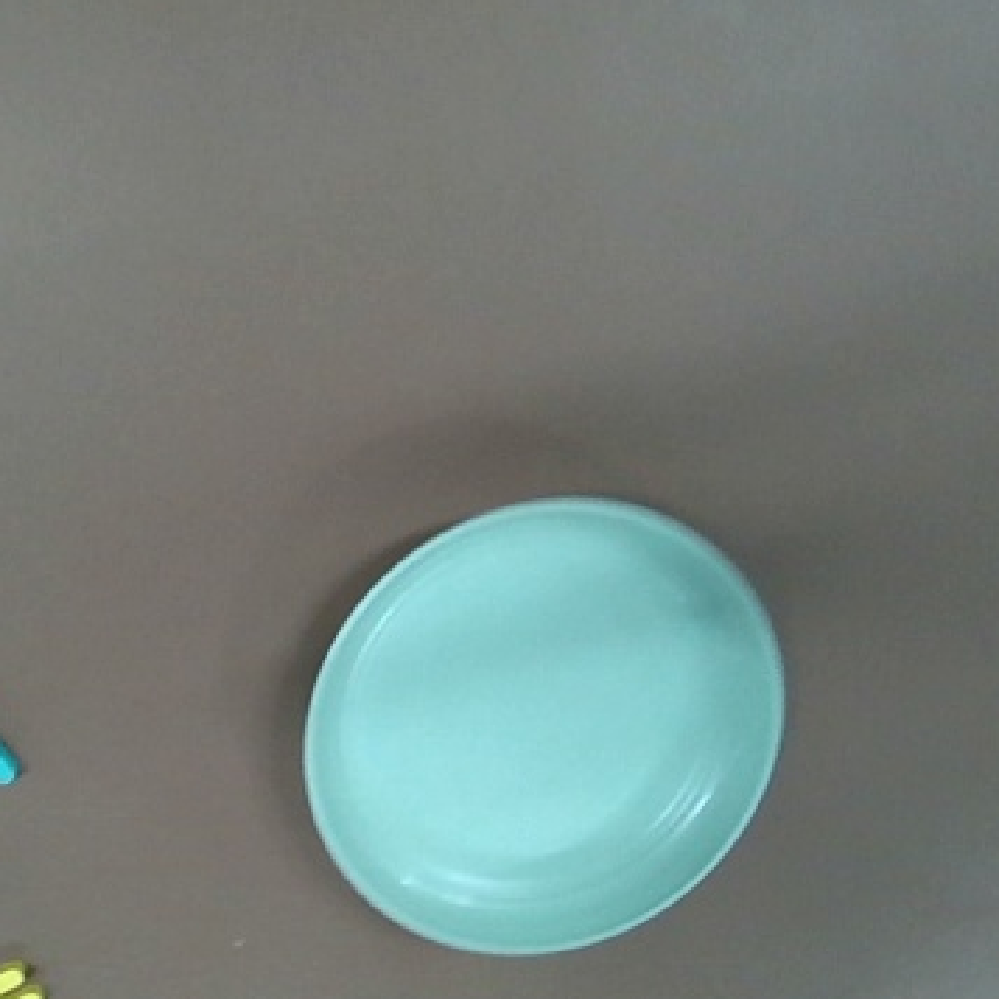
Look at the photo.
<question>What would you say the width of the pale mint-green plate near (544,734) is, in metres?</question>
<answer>That'd be about 0.196 metres.</answer>
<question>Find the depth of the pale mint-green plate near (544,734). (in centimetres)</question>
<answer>Roughly 45.9 centimetres from the viewpoint.</answer>
